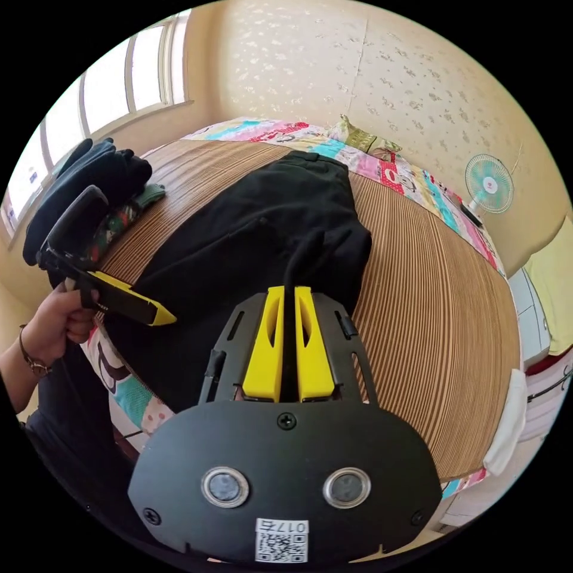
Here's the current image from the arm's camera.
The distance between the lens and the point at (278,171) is 464 mm.
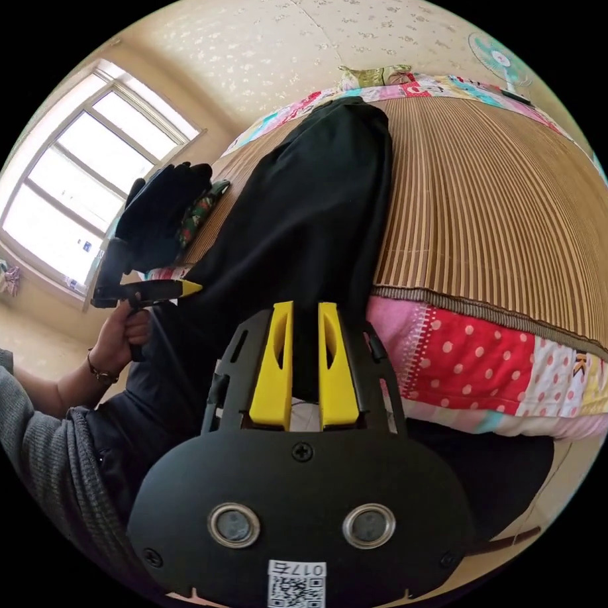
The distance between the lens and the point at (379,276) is 221 mm.
